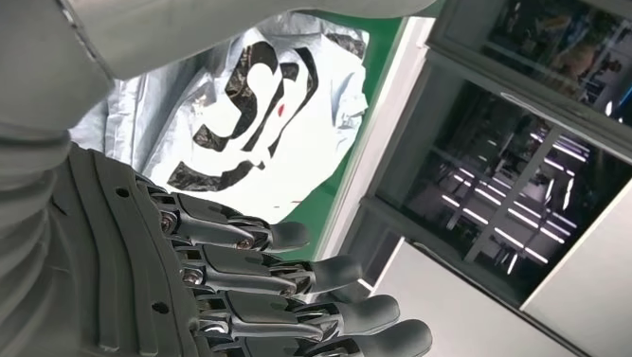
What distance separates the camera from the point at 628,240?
1.776 metres

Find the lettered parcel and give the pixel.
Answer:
(242,130)

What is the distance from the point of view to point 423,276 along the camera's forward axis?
7.592 ft

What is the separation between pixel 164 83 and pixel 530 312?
7.520ft

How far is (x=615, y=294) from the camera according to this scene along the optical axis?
1.836 m

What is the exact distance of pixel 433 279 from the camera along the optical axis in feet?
7.486

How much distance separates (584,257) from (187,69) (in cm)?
217.4

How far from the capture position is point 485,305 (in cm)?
215.4

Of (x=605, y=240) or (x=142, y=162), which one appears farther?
(x=605, y=240)

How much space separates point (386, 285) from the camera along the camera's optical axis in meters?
2.441

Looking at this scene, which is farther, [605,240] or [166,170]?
[605,240]

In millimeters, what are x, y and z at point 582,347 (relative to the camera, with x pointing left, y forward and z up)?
(-1335, 1944, -847)

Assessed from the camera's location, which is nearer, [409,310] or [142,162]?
[142,162]

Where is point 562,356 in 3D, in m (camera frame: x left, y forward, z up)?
(-1.265, 1.997, -0.916)

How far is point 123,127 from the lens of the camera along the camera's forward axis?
0.261 meters

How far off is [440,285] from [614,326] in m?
0.846

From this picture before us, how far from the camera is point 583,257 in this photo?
1.885 m
